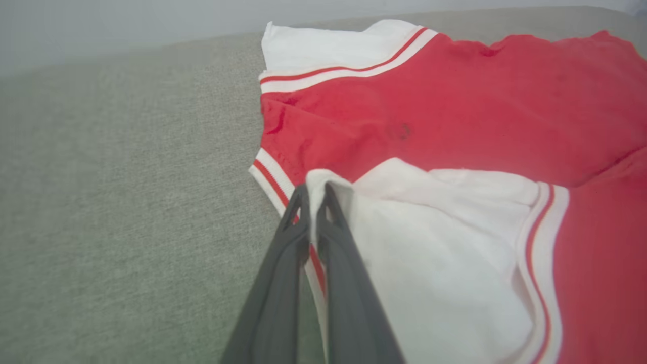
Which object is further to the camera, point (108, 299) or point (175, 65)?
point (175, 65)

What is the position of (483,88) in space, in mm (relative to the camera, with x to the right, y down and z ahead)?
(128, -68, 196)

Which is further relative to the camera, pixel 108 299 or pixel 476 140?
pixel 476 140

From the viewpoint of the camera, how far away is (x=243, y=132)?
0.168 meters

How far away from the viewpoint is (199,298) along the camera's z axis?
0.111m

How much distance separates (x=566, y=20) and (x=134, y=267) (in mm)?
544

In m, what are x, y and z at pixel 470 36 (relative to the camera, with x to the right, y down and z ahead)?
(0.161, -0.150, 0.267)

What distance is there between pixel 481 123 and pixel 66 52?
0.546 metres

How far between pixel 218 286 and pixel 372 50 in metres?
0.217

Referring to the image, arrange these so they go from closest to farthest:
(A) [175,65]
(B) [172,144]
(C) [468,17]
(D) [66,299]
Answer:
(D) [66,299] < (B) [172,144] < (A) [175,65] < (C) [468,17]

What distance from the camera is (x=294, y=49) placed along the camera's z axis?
23.0 cm

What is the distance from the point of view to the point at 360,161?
146mm

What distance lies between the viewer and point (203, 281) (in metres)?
0.115

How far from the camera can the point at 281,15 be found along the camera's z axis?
1.343 feet

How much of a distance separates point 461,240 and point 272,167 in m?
0.099

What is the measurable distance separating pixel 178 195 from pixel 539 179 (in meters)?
0.219

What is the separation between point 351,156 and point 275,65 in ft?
0.404

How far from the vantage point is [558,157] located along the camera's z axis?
0.161m

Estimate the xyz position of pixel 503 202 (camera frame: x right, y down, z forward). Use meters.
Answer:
(0.094, 0.015, 0.128)

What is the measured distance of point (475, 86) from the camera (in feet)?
0.646

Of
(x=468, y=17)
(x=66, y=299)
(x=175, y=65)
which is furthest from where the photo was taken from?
(x=468, y=17)

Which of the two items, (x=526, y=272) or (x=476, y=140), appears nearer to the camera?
(x=526, y=272)

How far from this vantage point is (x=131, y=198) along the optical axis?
0.137m
